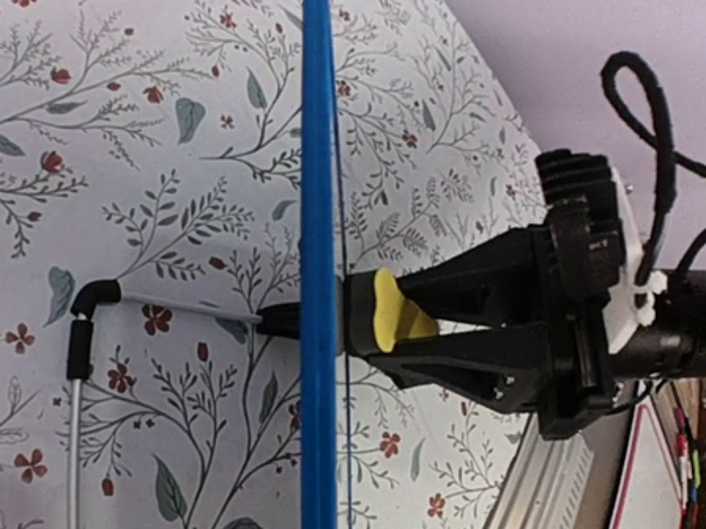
How much distance separates the camera from the spot at pixel 33,22? Reply in plain English.
About 239 mm.
please estimate depth for the spot at pixel 424,344
Reply in plain English.
Maybe 227 mm.
Tell me the depth offset from the spot at pixel 451,501 to the spot at pixel 486,232. Reply in plain English.
It's 138 mm farther away.
the depth at the spot at pixel 500,518? Reply in plain English.
Estimated at 383 mm.
